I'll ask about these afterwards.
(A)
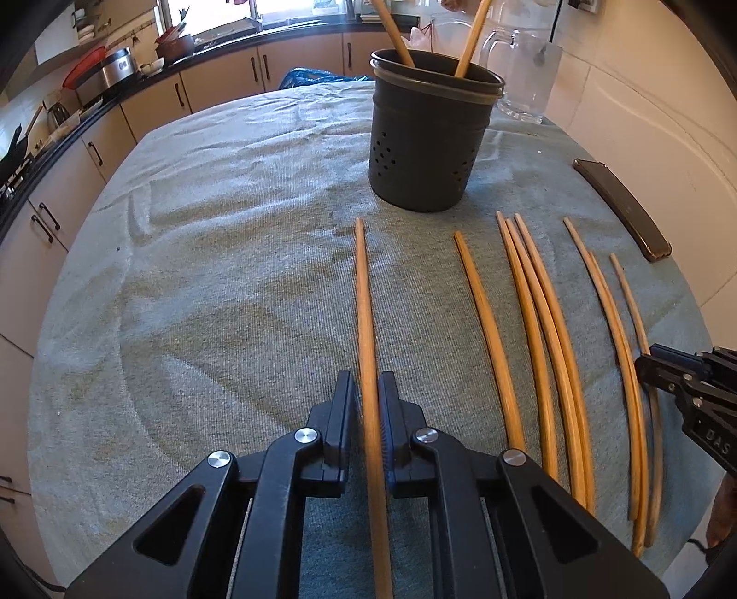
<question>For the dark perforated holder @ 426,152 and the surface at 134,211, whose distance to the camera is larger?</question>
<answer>the surface at 134,211</answer>
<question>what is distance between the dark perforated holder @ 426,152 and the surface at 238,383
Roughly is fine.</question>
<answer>~6 inches</answer>
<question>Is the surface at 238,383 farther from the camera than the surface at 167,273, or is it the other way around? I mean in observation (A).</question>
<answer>the surface at 167,273</answer>
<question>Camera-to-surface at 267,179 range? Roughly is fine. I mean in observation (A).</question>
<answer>~8 inches</answer>
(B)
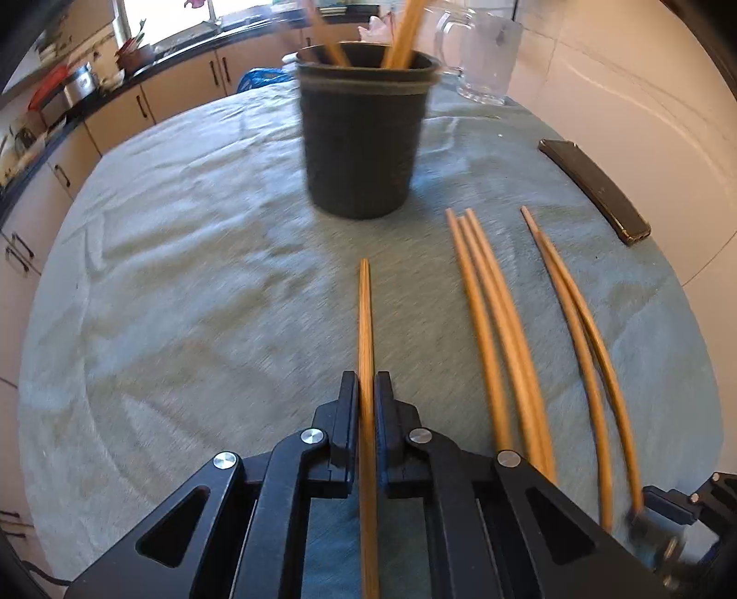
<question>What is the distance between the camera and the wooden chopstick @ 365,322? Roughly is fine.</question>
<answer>~6 inches</answer>
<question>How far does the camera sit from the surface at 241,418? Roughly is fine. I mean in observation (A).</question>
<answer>~5 inches</answer>
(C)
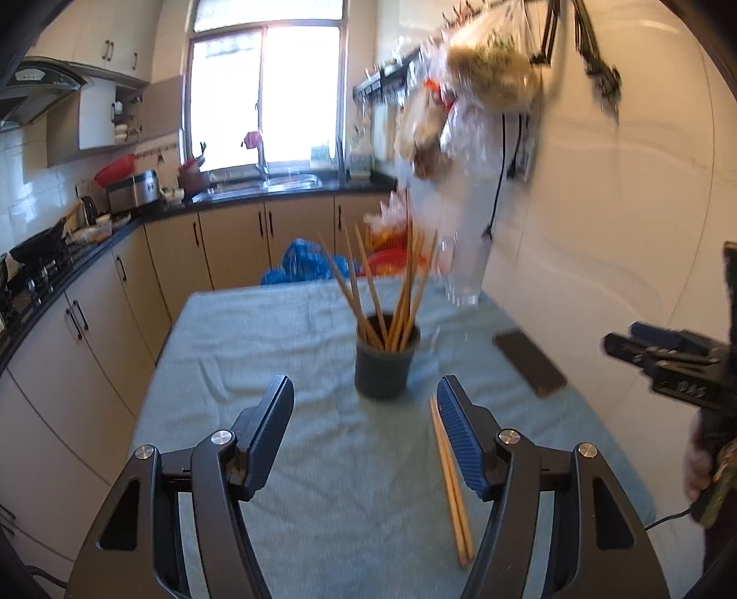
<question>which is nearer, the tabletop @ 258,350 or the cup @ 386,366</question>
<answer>the cup</answer>
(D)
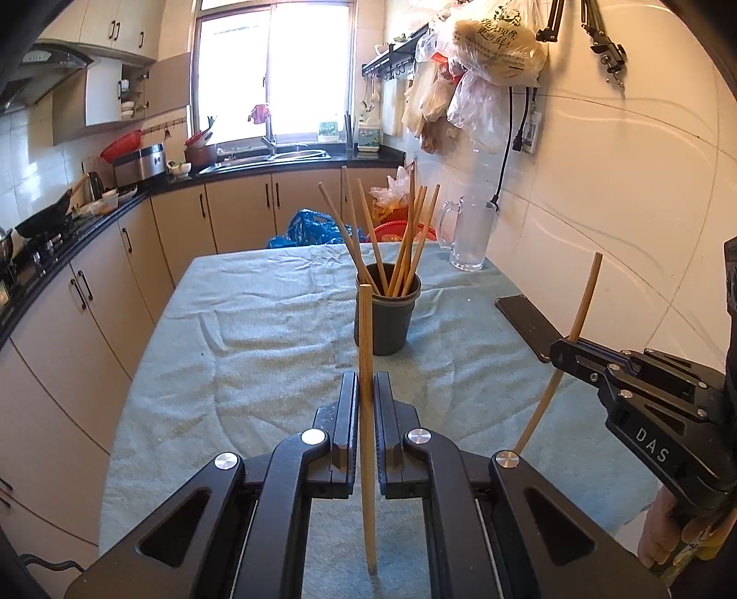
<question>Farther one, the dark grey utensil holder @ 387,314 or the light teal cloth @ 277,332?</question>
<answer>the light teal cloth</answer>
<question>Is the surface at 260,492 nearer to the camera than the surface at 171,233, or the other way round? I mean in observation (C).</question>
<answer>the surface at 260,492</answer>
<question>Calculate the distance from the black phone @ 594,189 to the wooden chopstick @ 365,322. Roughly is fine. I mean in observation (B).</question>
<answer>~11 inches</answer>
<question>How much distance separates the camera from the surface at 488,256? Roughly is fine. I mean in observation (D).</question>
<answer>~33 inches</answer>
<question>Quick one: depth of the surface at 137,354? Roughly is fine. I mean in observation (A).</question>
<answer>~5 inches</answer>
